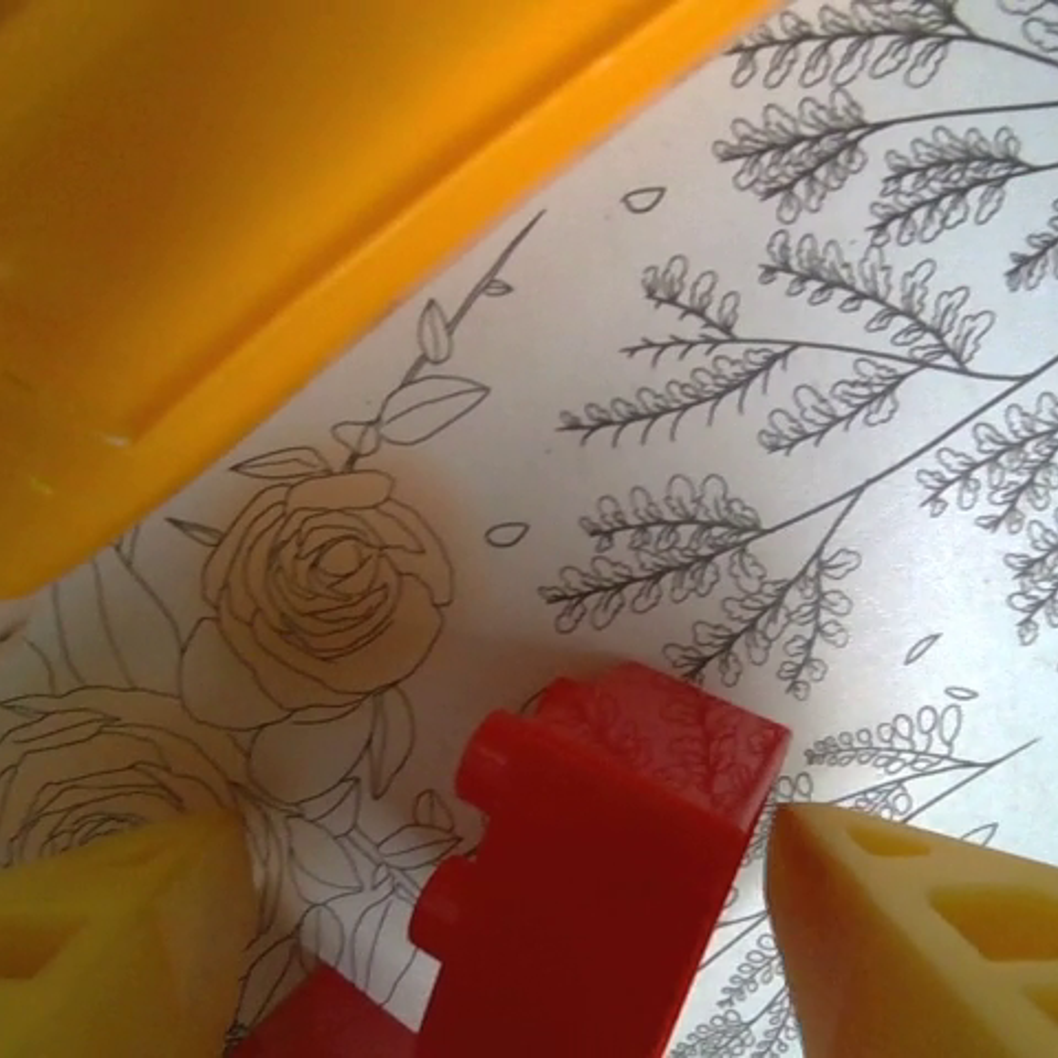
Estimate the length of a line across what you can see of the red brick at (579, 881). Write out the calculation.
Real span ≈ 2.0 cm
Edges: (479, 843), (710, 931)
Span in the image = √((710 - 479)² + (931 - 843)²) = 247 px
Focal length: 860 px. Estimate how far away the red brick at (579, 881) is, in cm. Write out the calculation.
Distance from the camera = focal length × real span / span in the image = 860 × 2.0 / 247 = 7.0 cm
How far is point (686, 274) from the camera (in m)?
0.090
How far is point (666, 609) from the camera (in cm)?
9.7
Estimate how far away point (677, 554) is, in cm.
9.6
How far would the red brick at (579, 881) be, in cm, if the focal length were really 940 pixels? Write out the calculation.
Distance from the camera = focal length × real span / span in the image = 940 × 2.0 / 247 = 7.6 cm
